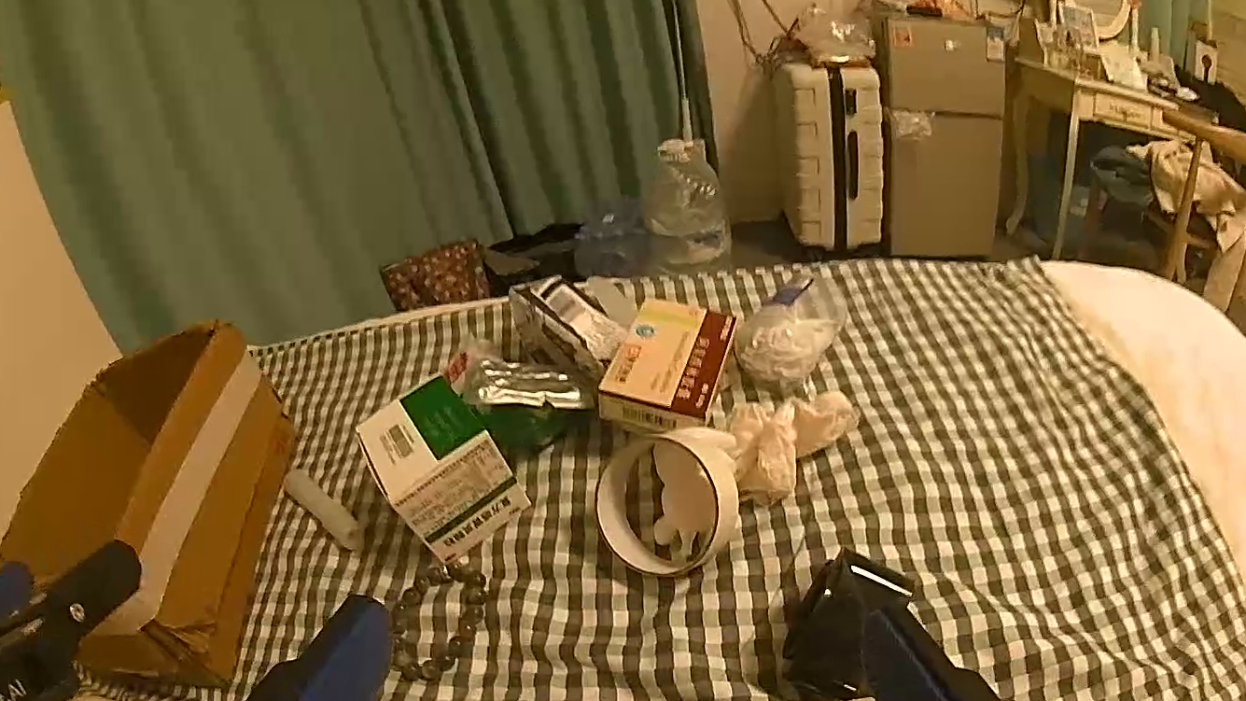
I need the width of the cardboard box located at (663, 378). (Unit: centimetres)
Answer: That'd be about 6.8 cm.
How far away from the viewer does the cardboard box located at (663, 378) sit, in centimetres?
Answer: About 35.2 cm from the camera.
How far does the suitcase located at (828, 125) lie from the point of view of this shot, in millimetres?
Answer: Approximately 1281 mm.
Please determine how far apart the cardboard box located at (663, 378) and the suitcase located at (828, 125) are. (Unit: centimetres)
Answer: About 131.3 cm apart.
